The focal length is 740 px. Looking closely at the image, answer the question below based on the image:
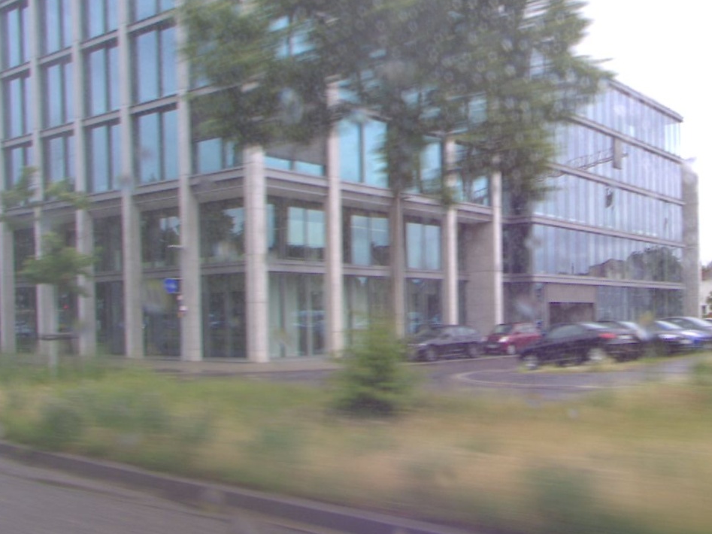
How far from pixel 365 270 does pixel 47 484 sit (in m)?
29.0

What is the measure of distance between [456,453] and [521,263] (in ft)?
145

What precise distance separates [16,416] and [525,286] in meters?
36.8

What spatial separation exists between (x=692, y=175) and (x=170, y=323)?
4667cm

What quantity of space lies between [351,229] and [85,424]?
27267mm

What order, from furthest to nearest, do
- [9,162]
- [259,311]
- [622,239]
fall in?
[622,239] > [9,162] > [259,311]

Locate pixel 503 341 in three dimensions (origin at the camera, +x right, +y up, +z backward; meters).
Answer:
(6.90, -3.36, -34.08)

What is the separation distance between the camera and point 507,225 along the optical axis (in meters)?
45.0

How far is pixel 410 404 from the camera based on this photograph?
428 inches

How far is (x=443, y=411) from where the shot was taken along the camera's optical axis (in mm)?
10729

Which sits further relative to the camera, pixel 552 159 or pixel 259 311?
pixel 259 311

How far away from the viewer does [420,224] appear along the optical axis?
4215cm

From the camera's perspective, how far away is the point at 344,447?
7.68 m

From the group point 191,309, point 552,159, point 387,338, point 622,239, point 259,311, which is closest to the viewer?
point 552,159

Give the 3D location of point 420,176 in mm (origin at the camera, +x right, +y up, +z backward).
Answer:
(1084, 1444, -12379)

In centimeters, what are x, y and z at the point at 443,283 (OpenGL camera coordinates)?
(457, -78, -3824)

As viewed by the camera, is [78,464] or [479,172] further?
[479,172]

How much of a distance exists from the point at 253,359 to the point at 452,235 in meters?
13.1

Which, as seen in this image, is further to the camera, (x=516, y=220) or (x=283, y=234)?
(x=516, y=220)

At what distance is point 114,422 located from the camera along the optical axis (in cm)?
916

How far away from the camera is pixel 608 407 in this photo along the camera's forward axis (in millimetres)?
10290

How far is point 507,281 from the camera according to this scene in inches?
1746

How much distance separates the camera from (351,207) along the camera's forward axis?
36046 millimetres
